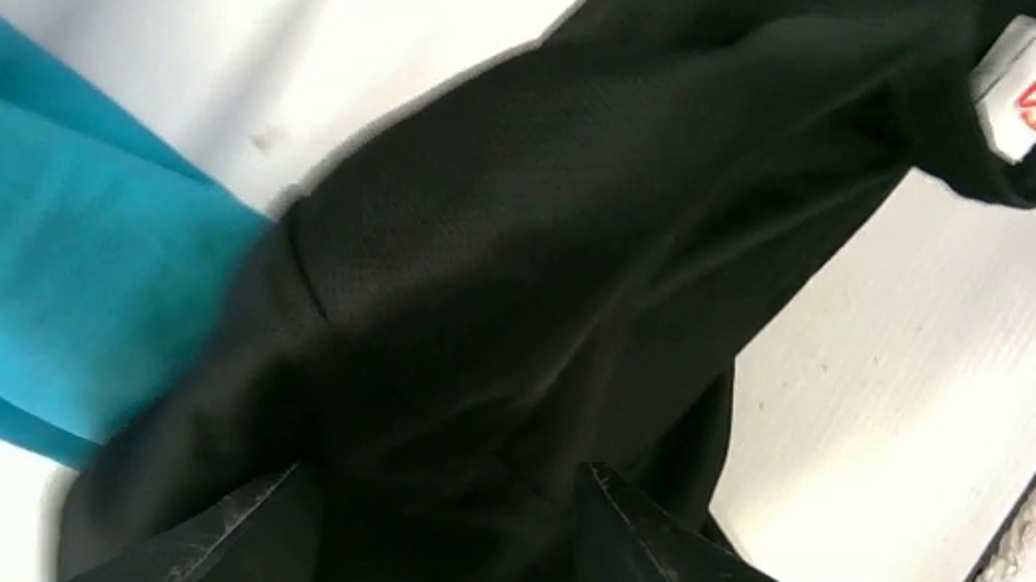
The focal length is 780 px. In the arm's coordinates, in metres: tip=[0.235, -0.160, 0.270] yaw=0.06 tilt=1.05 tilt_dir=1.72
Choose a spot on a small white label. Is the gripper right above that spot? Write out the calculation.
Small white label: pixel (1029, 76)
Where the gripper would land: (543, 497)
Offset right in the picture ≈ 0.138 m
Offset up in the picture ≈ 0.099 m
Picture right, in the arm's axes = (cos(yaw), sin(yaw)) = (cos(0.06), sin(0.06)) = (0.998, 0.060)
Picture up, in the arm's axes = (-sin(yaw), cos(yaw)) = (-0.060, 0.998)
Move = offset right × picture right + offset up × picture up = 0.138 × (0.998, 0.060) + 0.099 × (-0.060, 0.998) = (0.132, 0.107) m
New position = tip + move = (0.235, -0.160) + (0.132, 0.107) = (0.367, -0.053) m
Distance to move = √(0.132² + 0.107²) = 0.170 m
Lined up (within 0.02 m)? 0.170 ≥ 0.02, so no
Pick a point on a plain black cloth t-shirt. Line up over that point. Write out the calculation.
Plain black cloth t-shirt: pixel (515, 290)
Where the gripper would land: (543, 497)
Offset right in the picture ≈ 0.016 m, after correcting for the viewing angle (in raw pixels, the point is left of the landing spot)
Offset up in the picture ≈ 0.032 m
Picture right, in the arm's axes = (cos(yaw), sin(yaw)) = (cos(0.06), sin(0.06)) = (0.998, 0.060)
Picture up, in the arm's axes = (-sin(yaw), cos(yaw)) = (-0.060, 0.998)
Move = offset right × picture right + offset up × picture up = 0.016 × (0.998, 0.060) + 0.032 × (-0.060, 0.998) = (0.014, 0.033) m
New position = tip + move = (0.235, -0.160) + (0.014, 0.033) = (0.249, -0.127) m
Distance to move = √(0.014² + 0.033²) = 0.036 m
Lined up already (within 0.02 m)? 0.036 ≥ 0.02, so no
